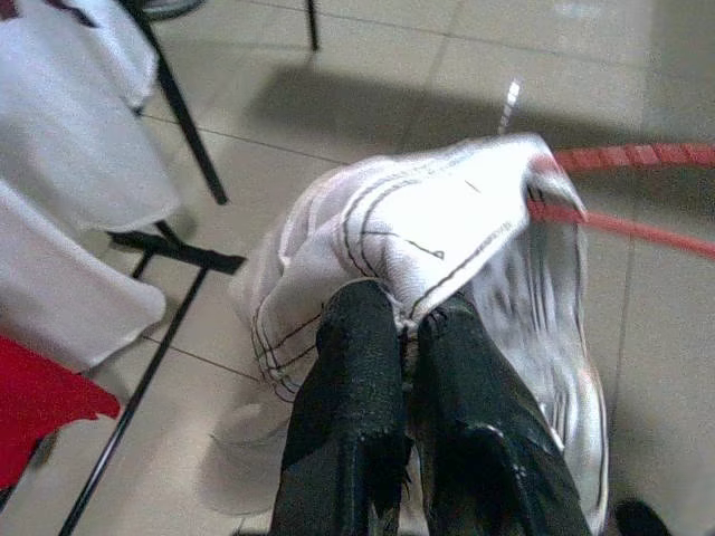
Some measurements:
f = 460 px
Compared with the spot at (194, 285), is the spot at (73, 37) closer to the camera? Yes or no?
Answer:
Yes.
From the camera's point of view, is the spot at (485, 227) or the spot at (112, 280) farther away?
Answer:
The spot at (112, 280).
The spot at (7, 394) is it farther from camera than the spot at (348, 300)? Yes or no?
Answer:
Yes.
Camera distance of the spot at (62, 126)?
Answer:
Approximately 53.4 cm.
